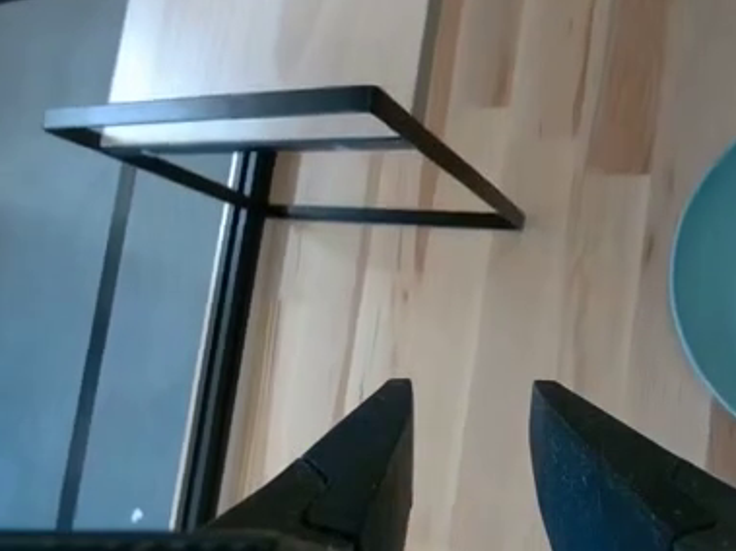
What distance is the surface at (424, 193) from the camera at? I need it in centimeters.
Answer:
Approximately 42.3 cm
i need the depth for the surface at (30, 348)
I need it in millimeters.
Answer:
Approximately 2093 mm
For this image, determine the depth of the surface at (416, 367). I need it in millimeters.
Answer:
Approximately 404 mm
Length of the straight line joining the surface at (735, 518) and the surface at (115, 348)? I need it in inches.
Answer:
Approximately 78.2 in
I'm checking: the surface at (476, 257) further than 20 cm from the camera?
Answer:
Yep
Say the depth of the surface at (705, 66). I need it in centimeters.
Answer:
Approximately 34.1 cm
